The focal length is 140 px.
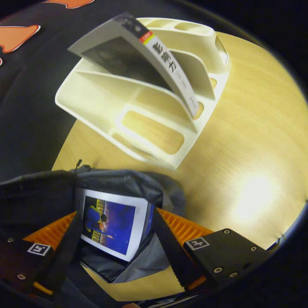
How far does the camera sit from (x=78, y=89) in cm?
22.7

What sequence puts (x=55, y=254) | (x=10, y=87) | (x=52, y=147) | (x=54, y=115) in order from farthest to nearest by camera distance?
(x=52, y=147) → (x=54, y=115) → (x=10, y=87) → (x=55, y=254)

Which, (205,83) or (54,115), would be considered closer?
(205,83)

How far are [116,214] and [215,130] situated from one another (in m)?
0.257

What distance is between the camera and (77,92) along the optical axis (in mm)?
231

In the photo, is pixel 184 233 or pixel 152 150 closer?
pixel 184 233

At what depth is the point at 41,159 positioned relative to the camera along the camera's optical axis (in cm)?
45.4

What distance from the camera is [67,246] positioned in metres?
0.068

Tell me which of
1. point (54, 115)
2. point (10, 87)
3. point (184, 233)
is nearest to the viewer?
point (184, 233)

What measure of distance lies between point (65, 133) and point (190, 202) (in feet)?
1.841

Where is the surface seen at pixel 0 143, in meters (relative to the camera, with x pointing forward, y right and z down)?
(0.253, -0.540, -0.053)

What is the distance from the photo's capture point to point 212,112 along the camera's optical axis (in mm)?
241

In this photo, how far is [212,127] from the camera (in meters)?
0.238

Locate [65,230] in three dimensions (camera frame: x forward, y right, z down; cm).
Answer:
(8.1, -6.9, 7.6)

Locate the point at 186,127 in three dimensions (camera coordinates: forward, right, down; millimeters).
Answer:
(264, 67, -59)

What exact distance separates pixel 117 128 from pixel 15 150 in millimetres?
435

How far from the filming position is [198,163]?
24.0 centimetres

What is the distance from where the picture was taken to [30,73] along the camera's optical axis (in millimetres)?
215

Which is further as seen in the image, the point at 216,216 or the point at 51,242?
the point at 216,216

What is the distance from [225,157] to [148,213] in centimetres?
17.0

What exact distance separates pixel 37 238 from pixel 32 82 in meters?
0.477

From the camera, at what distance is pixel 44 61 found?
0.741 ft

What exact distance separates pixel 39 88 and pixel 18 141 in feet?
0.830
